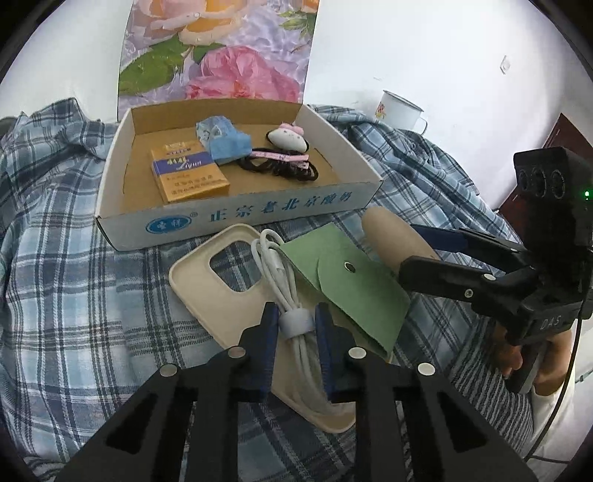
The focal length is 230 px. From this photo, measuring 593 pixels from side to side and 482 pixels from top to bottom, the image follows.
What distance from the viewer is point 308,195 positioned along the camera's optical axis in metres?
0.169

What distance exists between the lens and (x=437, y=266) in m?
0.097

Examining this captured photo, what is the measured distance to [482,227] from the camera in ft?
0.990

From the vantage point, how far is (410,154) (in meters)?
0.306

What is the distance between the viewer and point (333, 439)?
9.5cm

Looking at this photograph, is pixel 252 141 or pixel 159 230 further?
pixel 252 141

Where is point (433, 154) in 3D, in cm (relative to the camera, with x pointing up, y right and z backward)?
(20.1, 29.0, -38.8)

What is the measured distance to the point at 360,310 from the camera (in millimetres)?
128

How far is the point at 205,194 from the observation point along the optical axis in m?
0.159

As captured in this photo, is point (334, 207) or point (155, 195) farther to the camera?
point (334, 207)

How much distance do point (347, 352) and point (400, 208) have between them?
0.226 meters

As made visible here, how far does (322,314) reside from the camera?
10.6 centimetres

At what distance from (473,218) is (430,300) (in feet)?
0.833

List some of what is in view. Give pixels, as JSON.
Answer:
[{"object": "small clear hook", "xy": [505, 65]}, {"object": "bundled white cable", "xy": [296, 296]}]

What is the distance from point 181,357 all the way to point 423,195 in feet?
1.032

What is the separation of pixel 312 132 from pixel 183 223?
0.722 feet

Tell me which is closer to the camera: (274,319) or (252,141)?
(274,319)

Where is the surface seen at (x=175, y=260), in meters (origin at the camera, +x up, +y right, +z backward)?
(-0.007, -0.084, -0.142)
